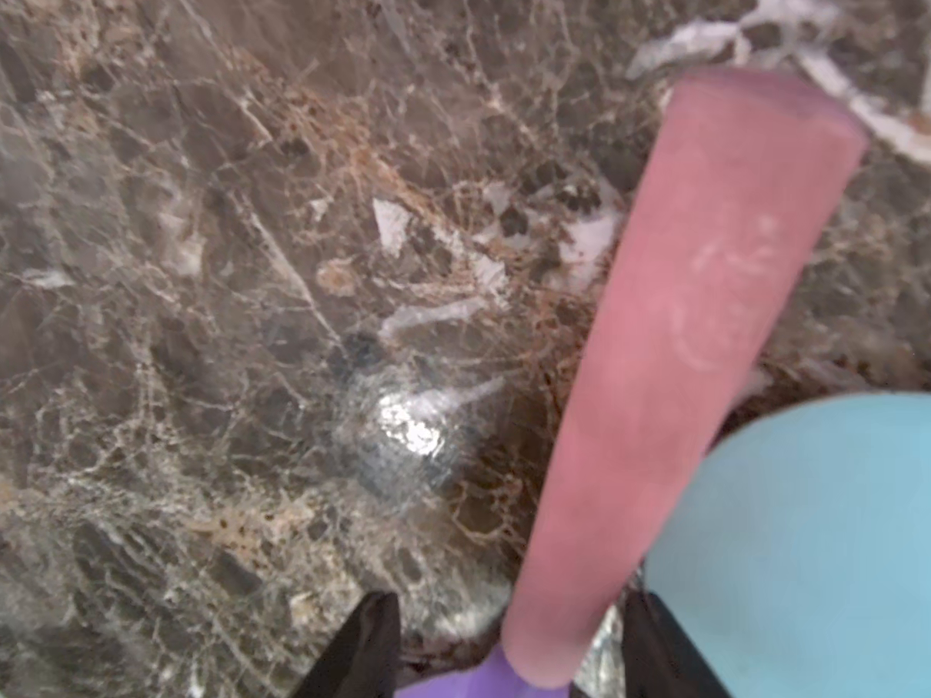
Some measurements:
To be in line with the purple shovel at (682,315), the fingertips should slide 0.023 meters right.
